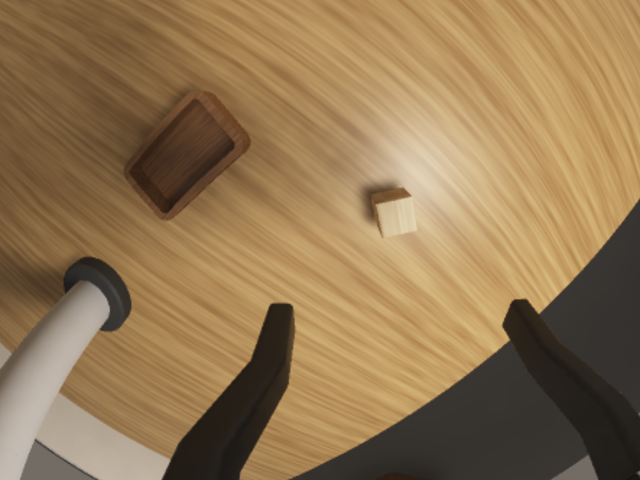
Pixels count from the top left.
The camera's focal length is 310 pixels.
I'm wondering how far the block at (393, 213) is from the tray at (185, 153).
A. 1023 mm B. 564 mm C. 171 mm D. 311 mm
=> C. 171 mm
I'm wondering how far the spot at (467, 162) is from the spot at (353, 123).
A. 180 mm B. 100 mm C. 325 mm
=> B. 100 mm
I'm wondering how far the spot at (377, 460) is from the spot at (470, 49).
A. 3282 mm B. 2128 mm
=> B. 2128 mm
I'm wondering how far the spot at (490, 404) is from the spot at (464, 285).
A. 1635 mm B. 2649 mm
=> A. 1635 mm
Along the viewing direction, how far away is the block at (393, 213)?
A. 486 mm B. 104 mm C. 1052 mm D. 224 mm
=> D. 224 mm
